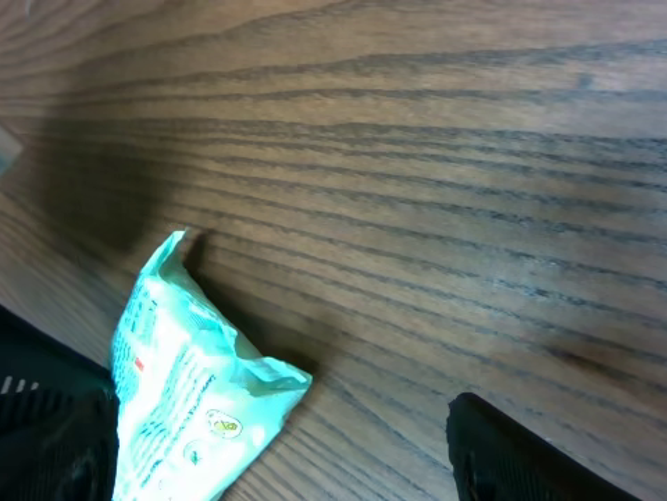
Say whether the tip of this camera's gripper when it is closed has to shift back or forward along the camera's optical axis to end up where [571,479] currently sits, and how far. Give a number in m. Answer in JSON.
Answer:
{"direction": "back", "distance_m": 0.031}

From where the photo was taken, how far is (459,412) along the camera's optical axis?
0.09 meters

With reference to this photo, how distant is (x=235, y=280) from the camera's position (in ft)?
0.55

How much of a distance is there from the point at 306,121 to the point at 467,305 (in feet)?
0.26

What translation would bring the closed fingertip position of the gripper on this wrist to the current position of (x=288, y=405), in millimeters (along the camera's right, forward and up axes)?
(-6, 45, -14)

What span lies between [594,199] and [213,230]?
0.404 feet

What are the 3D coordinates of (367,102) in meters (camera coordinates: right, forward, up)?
(0.010, 0.141, 0.046)

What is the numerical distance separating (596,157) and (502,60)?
0.04 metres

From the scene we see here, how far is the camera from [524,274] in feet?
0.40

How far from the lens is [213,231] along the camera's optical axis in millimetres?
171

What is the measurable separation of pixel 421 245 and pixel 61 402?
5.75 inches

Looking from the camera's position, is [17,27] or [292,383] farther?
[17,27]

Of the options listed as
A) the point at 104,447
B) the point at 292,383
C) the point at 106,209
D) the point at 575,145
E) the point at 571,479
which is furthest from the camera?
the point at 106,209

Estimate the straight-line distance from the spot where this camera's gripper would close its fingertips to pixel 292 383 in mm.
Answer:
43

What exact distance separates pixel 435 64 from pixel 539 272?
0.210 feet

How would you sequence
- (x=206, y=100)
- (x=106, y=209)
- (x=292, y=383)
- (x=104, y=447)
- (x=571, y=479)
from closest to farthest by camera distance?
1. (x=571, y=479)
2. (x=104, y=447)
3. (x=292, y=383)
4. (x=206, y=100)
5. (x=106, y=209)

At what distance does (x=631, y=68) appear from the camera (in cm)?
11.1

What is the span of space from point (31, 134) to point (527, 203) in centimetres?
24.9

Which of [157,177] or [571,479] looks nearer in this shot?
[571,479]

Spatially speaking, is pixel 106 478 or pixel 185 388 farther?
pixel 185 388

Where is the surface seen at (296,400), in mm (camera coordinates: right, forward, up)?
(-12, 140, -47)

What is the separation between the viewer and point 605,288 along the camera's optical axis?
0.11 m

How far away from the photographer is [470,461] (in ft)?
0.28

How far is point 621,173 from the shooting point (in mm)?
112

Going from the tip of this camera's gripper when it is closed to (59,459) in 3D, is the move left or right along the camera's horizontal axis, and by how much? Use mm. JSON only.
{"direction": "left", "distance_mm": 35}

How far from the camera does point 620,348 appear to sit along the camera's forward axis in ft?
0.37

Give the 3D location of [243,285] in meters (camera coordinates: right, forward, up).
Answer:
(-0.033, 0.164, -0.013)
